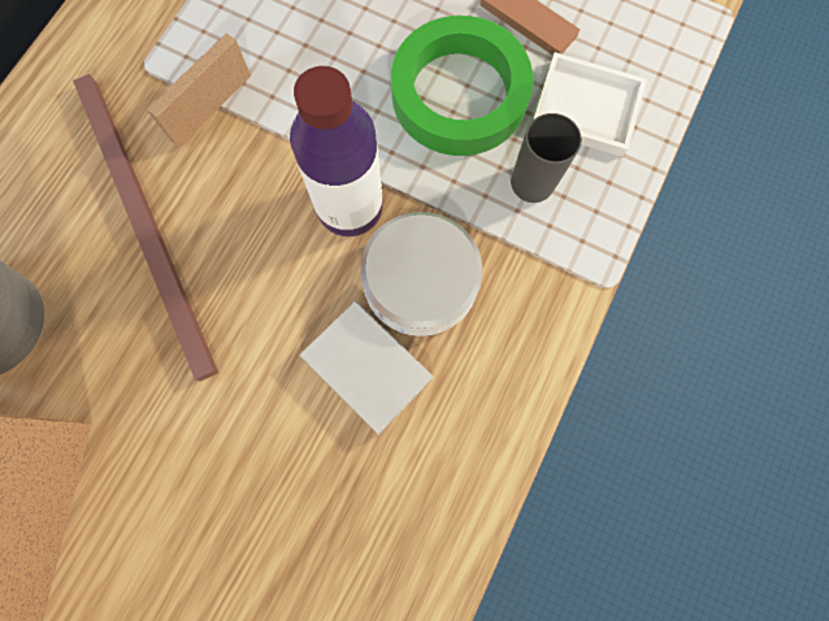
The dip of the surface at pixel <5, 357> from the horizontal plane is 84°.
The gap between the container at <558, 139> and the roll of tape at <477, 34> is 0.9 inches.
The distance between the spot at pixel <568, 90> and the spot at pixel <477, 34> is 3.4 inches.
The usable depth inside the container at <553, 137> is 2.3 inches.
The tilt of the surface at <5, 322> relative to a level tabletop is 84°.
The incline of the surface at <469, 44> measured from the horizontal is 90°.
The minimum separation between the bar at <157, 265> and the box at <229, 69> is 1.4 inches.
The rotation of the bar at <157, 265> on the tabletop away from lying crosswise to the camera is 64°.
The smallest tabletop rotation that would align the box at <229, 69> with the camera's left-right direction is 51°.
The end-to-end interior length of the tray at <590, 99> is 2.7 inches.
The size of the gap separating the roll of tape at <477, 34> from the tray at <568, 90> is 0.3 inches.
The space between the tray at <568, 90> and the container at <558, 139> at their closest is 1.0 inches.
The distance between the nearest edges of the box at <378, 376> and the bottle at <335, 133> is 2.2 inches.
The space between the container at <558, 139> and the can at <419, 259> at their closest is 2.3 inches.
